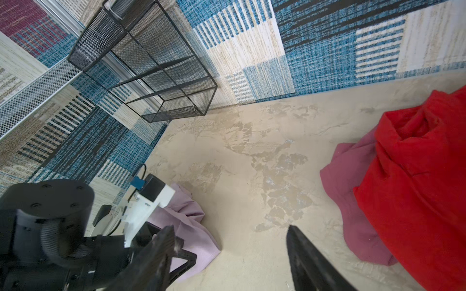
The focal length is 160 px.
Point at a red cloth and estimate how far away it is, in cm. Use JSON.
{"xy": [410, 193], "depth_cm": 17.3}
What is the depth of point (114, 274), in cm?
20.6
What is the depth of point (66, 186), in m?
0.18
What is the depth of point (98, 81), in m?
0.64
